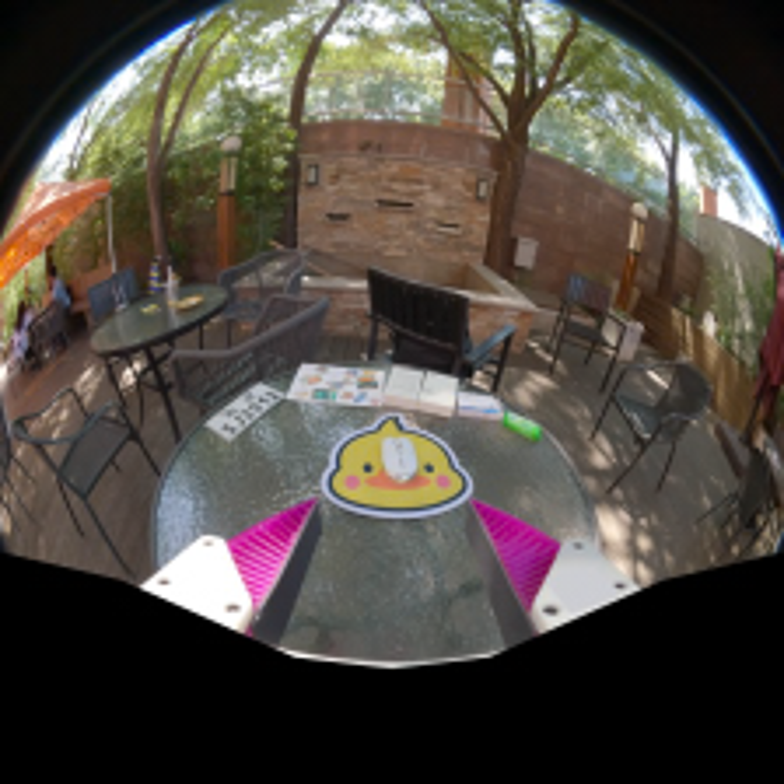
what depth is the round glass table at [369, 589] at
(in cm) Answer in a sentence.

The camera sees the round glass table at [369, 589] at a depth of 33.0 centimetres.

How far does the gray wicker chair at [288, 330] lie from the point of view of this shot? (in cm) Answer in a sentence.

As far as I can tell, the gray wicker chair at [288, 330] is 86.8 centimetres from the camera.

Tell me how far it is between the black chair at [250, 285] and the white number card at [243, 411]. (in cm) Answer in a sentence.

A straight line from the black chair at [250, 285] to the white number card at [243, 411] would be 205.7 centimetres long.

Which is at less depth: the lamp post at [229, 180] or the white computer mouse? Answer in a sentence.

Of the white computer mouse and the lamp post at [229, 180], the one nearer the lens is the white computer mouse.

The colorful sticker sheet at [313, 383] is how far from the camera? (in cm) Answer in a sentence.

The colorful sticker sheet at [313, 383] sits 69.1 centimetres from the camera.

